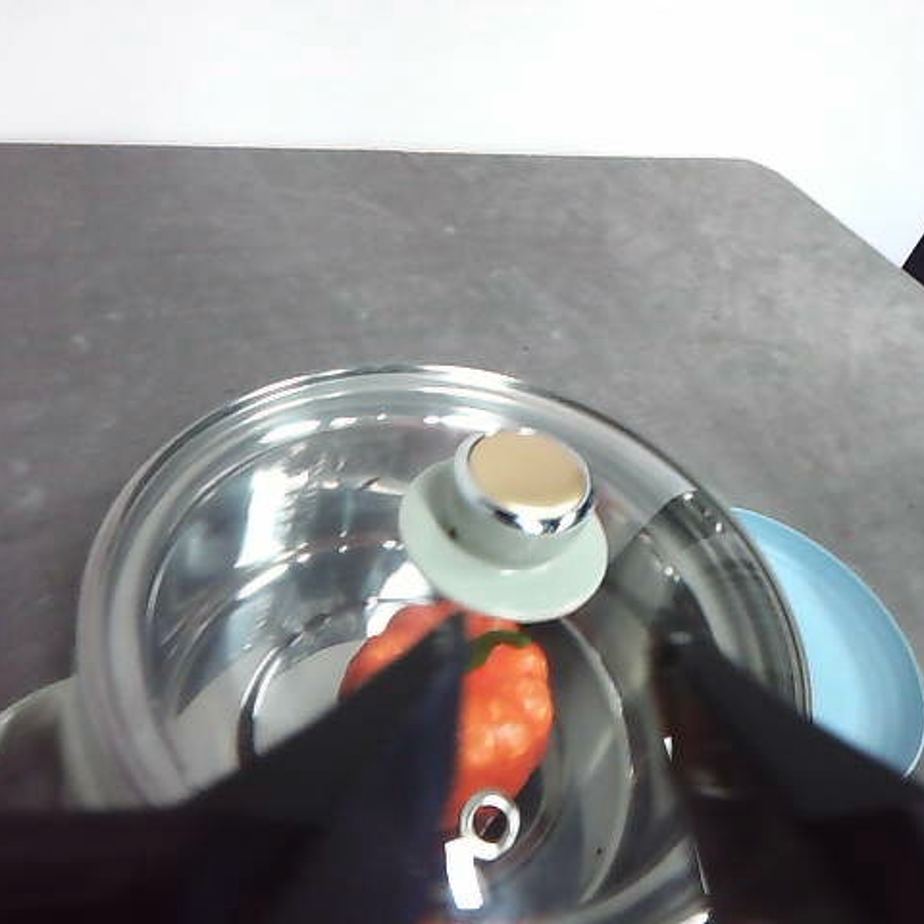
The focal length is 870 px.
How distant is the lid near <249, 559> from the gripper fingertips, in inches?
9.7 in
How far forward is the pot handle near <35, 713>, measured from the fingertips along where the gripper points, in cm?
9.5 cm
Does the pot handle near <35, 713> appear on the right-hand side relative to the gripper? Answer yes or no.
No
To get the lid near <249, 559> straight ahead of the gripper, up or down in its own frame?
Down
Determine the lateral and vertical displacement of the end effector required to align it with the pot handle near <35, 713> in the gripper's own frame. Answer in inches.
5.9 in to the left and 3.3 in down
